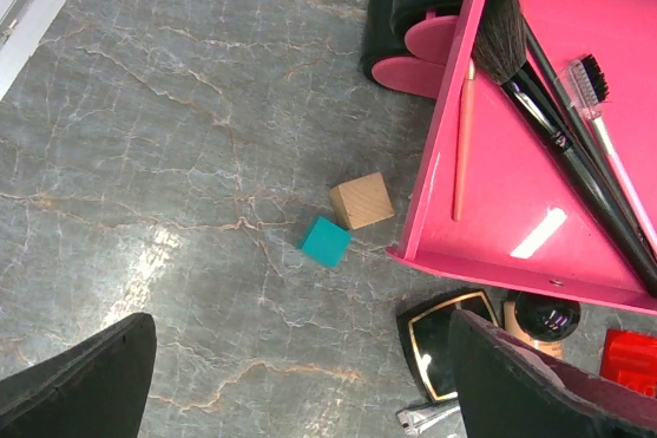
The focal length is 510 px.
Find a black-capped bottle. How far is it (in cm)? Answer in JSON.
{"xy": [539, 318], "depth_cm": 24.9}
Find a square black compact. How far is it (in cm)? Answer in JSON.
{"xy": [435, 355], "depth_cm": 34.3}
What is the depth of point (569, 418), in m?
0.082
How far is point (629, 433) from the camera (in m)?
0.067
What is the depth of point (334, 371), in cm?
35.0
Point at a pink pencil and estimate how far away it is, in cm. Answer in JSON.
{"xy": [464, 141], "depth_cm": 24.2}
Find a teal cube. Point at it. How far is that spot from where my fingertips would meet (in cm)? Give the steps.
Where the fingertips would meet: at (300, 324), depth ≈ 14.9 cm
Teal cube: at (324, 241), depth ≈ 32.6 cm
Ahead = object depth - fingertip depth = 32.6 - 14.9 = 17.7 cm
Right of the fingertips ≈ 1.4 cm
Down from the fingertips ≈ -3.0 cm
Total distance = √(ahead² + right² + down²) = √(17.7² + 1.4² + (-3.0)²) = 18.0 cm
